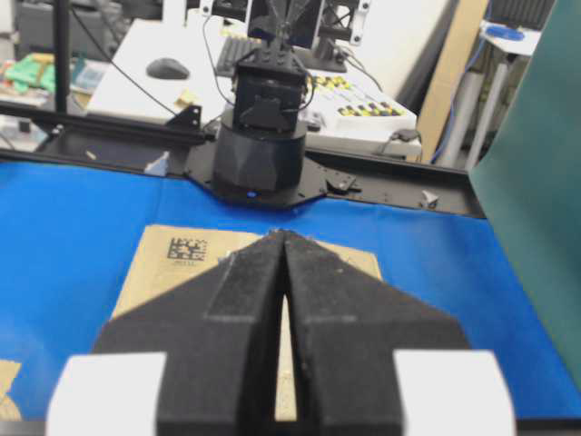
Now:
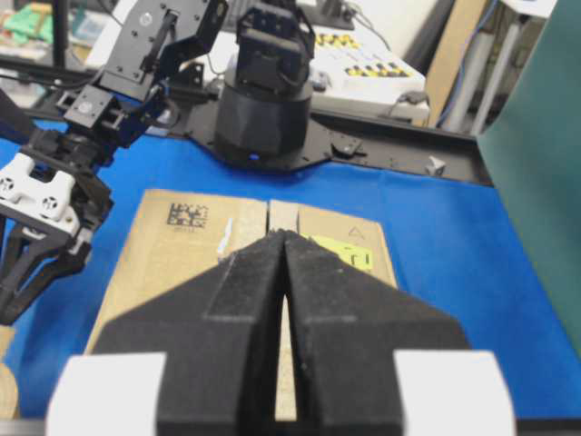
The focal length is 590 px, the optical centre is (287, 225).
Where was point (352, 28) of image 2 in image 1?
[345, 70]
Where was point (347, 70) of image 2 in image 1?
[340, 110]
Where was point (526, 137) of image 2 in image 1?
[515, 170]
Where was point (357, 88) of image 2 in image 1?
[350, 127]
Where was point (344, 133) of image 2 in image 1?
[338, 169]
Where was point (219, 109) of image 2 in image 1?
[216, 149]
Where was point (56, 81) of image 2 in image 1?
[58, 126]
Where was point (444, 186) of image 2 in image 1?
[437, 219]
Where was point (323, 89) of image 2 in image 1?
[317, 128]
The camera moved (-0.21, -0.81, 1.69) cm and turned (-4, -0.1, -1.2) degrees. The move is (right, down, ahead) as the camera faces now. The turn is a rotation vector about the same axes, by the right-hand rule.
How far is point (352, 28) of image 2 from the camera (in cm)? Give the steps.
Match in image 1: (345, 70)
Lens distortion: small
Without the rotation = (345, 70) rotated by (4, 0.1, 1.2) degrees = (351, 26)
Parallax in y = 26 − 28 = -2 px, too small to triangulate
Depth ≈ 146.0 cm
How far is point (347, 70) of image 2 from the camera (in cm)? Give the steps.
Match in image 1: (340, 110)
Lens distortion: small
Without the rotation = (340, 110) rotated by (4, 0.1, 1.2) degrees = (345, 68)
Parallax in x = 345 − 347 = -2 px, too small to triangulate
Depth ≈ 119.7 cm
